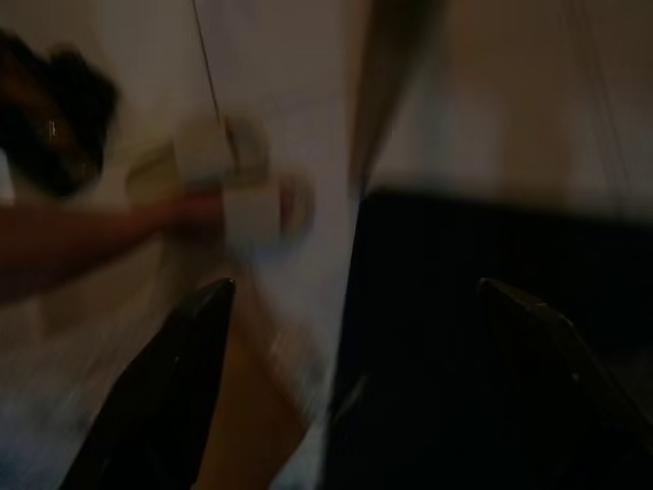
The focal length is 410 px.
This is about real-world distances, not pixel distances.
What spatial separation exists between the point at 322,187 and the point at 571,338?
2.052ft

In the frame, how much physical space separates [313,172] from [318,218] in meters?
0.08

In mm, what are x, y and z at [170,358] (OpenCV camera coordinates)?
(-30, 22, 77)

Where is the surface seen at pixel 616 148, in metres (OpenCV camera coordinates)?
(0.470, -0.156, 0.649)

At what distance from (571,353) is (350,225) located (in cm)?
60.5

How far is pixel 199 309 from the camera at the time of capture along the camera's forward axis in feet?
0.30

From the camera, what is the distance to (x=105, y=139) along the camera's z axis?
81.6 centimetres

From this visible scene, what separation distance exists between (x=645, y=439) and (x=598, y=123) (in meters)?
0.74

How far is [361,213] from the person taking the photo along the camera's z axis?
2.219 ft

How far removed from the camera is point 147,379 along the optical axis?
2.88 inches

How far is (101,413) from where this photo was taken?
70 millimetres

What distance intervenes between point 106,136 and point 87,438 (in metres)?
0.90

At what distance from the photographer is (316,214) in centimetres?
69.3

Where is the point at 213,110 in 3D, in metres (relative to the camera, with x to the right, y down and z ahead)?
(-0.215, -0.254, 0.768)

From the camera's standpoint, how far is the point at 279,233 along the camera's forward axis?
672 millimetres

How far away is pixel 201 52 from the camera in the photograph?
0.77 m

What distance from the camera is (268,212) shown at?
64.9 centimetres
